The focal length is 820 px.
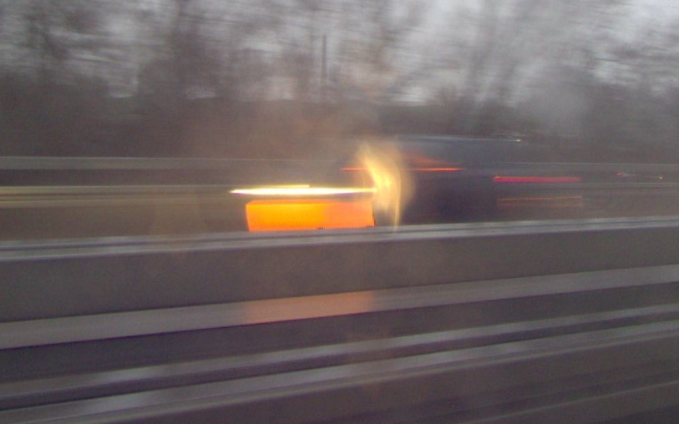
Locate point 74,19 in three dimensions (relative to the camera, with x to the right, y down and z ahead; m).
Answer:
(-6.00, -4.18, 18.08)

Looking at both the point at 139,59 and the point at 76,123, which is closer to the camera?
the point at 76,123

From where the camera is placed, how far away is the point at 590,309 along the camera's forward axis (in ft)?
13.2

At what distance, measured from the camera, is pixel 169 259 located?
263cm

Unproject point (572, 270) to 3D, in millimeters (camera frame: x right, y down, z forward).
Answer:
(1060, 250, 3846)

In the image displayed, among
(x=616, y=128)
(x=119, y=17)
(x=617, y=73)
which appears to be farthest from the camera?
(x=616, y=128)

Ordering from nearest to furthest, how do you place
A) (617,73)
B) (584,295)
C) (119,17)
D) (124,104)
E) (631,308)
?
(584,295), (631,308), (124,104), (119,17), (617,73)

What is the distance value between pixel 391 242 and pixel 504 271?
0.61m

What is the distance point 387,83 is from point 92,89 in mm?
10834

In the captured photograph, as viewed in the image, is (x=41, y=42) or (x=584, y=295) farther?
(x=41, y=42)

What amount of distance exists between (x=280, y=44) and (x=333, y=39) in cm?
632

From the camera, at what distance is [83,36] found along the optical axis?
17785 mm

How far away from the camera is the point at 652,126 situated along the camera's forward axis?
84.9 feet

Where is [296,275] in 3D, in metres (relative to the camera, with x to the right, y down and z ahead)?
(-0.15, 0.21, 2.87)

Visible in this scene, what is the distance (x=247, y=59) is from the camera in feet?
87.1

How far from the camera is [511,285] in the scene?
3.96 metres

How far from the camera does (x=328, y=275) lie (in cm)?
296

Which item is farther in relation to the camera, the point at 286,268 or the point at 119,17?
the point at 119,17

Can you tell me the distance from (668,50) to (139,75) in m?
16.7

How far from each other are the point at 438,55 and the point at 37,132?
15013 mm

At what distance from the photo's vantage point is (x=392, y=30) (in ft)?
97.9

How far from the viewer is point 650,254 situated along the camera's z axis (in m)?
3.92

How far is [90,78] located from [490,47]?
62.8 feet
